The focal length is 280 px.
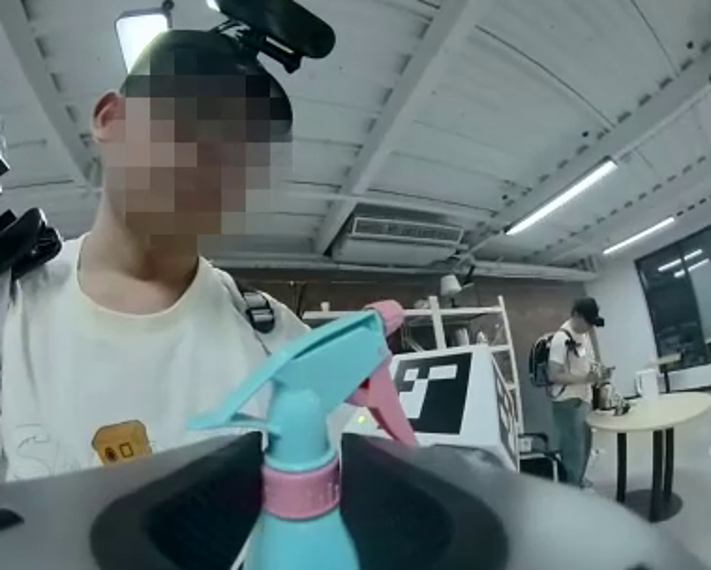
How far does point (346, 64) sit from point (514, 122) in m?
1.412

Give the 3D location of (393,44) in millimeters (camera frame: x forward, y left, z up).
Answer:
(1360, -261, 1352)

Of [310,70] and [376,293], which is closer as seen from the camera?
[310,70]

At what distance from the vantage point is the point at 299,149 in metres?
2.023

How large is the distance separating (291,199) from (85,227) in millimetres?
2271

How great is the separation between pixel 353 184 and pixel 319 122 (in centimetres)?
61.8

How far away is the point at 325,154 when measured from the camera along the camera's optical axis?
2.127 m

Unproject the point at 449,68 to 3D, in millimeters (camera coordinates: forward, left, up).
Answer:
(1538, -624, 1333)

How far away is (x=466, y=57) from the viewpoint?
1.465 m

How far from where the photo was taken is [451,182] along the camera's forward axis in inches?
106.69

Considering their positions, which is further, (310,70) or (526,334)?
(526,334)

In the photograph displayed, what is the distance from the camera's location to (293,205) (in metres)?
2.698

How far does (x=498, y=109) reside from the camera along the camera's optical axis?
1.875 m

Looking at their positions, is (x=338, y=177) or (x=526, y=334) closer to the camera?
(x=338, y=177)

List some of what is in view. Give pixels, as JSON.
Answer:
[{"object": "pink collar", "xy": [302, 484]}]

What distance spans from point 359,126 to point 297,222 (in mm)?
1351

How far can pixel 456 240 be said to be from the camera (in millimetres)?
3215

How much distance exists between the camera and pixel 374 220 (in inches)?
108.89
